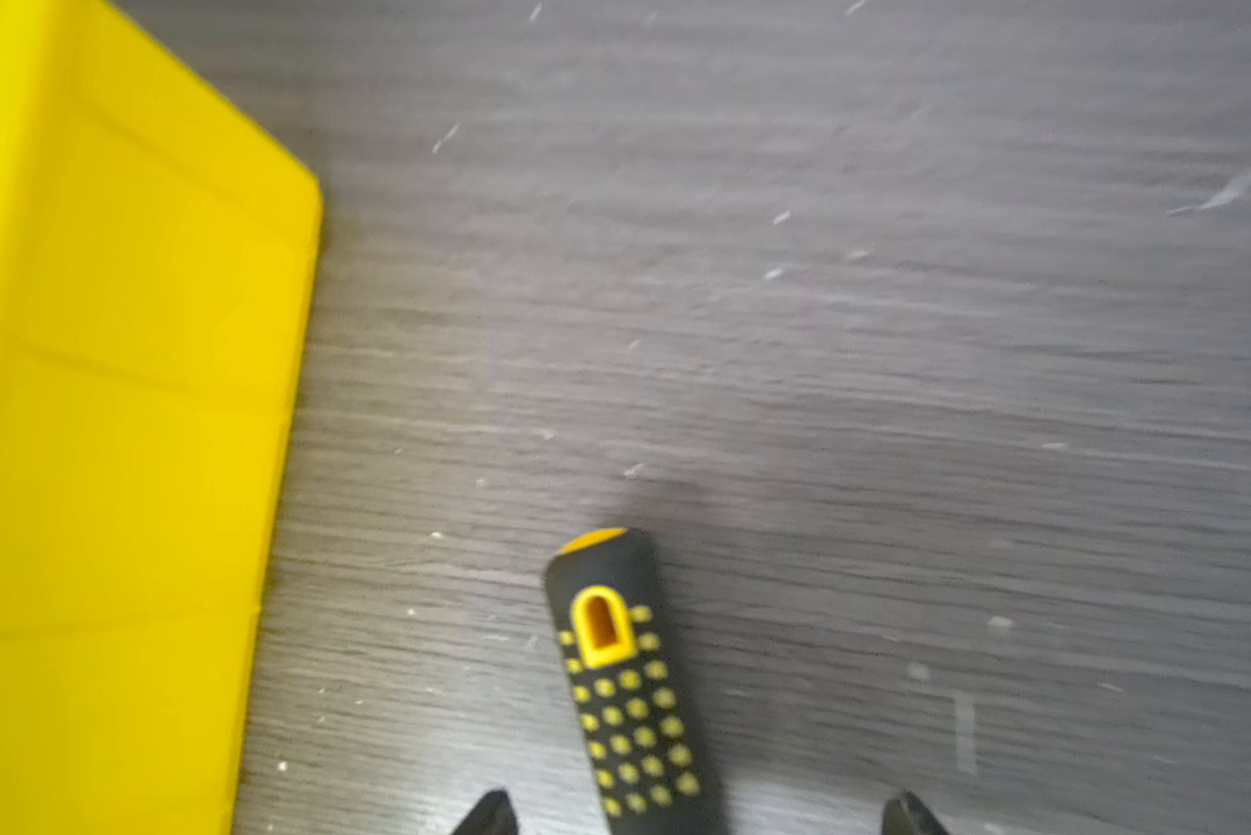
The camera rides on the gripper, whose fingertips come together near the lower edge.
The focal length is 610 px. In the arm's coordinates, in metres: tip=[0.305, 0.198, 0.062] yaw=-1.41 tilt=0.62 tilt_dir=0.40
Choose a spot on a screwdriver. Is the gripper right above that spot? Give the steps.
Screwdriver: at (631, 725)
Where the gripper would land: (745, 721)
Error right in the image ≈ -0.021 m
Error up in the image ≈ 0.004 m
Image right, in the arm's axes = (cos(yaw), sin(yaw)) = (cos(-1.41), sin(-1.41)) = (0.160, -0.987)
Image up, in the arm's axes = (-sin(yaw), cos(yaw)) = (0.987, 0.160)
Move = error right × image right + error up × image up = -0.021 × (0.160, -0.987) + 0.004 × (0.987, 0.160) = (0.001, 0.021) m
Goal = tip + move = (0.305, 0.198) + (0.001, 0.021) = (0.306, 0.219) m
Length of the move = √(0.001² + 0.021²) = 0.021 m
Lined up (within 0.02 m)? 0.021 ≥ 0.02, so no
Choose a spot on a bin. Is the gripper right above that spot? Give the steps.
Bin: at (54, 489)
Where the gripper would land: (745, 721)
Error right in the image ≈ -0.118 m
Error up in the image ≈ 0.048 m
Image right, in the arm's axes = (cos(yaw), sin(yaw)) = (cos(-1.41), sin(-1.41)) = (0.160, -0.987)
Image up, in the arm's axes = (-sin(yaw), cos(yaw)) = (0.987, 0.160)
Move = error right × image right + error up × image up = -0.118 × (0.160, -0.987) + 0.048 × (0.987, 0.160) = (0.028, 0.124) m
Goal = tip + move = (0.305, 0.198) + (0.028, 0.124) = (0.333, 0.322) m
Length of the move = √(0.028² + 0.124²) = 0.127 m
Lined up (within 0.02 m)? 0.127 ≥ 0.02, so no
